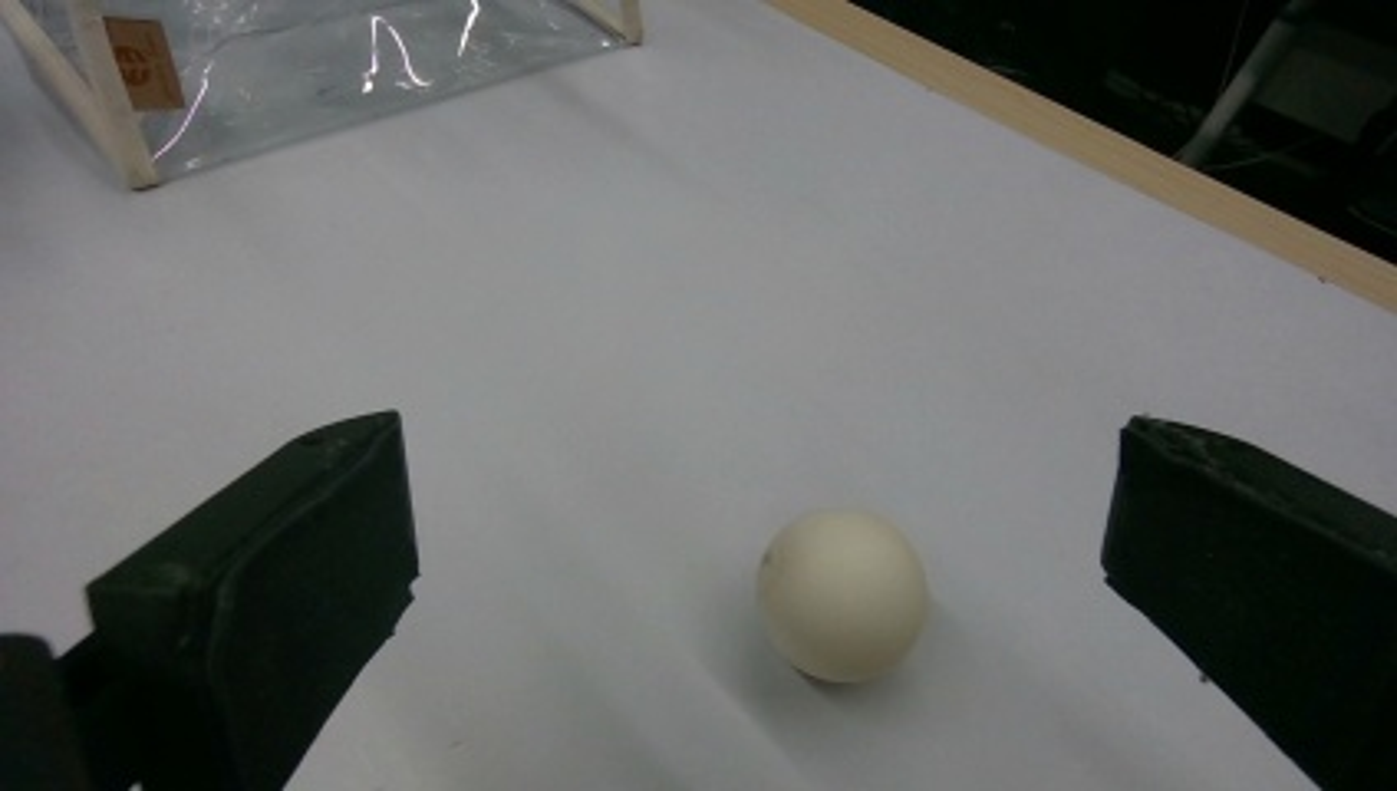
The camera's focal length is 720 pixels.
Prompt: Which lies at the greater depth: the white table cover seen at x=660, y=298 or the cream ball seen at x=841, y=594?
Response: The white table cover, I'd say.

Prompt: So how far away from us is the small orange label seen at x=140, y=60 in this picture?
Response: It's roughly 26.4 centimetres from the lens.

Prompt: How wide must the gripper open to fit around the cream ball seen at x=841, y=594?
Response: Close to 3.7 centimetres.

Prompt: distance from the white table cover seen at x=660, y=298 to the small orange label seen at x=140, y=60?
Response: Close to 21.3 centimetres.

